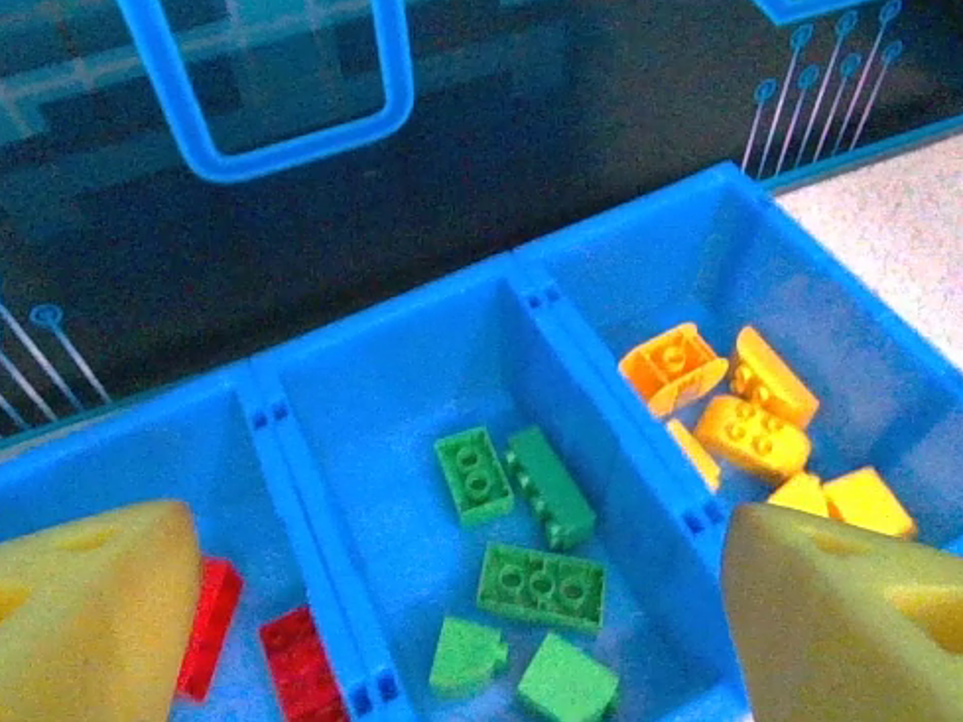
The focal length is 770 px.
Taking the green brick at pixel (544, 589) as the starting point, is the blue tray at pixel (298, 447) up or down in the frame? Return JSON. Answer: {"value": "up"}
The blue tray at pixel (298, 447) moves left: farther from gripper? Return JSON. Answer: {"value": true}
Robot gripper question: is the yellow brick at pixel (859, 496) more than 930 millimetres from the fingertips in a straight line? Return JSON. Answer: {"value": false}
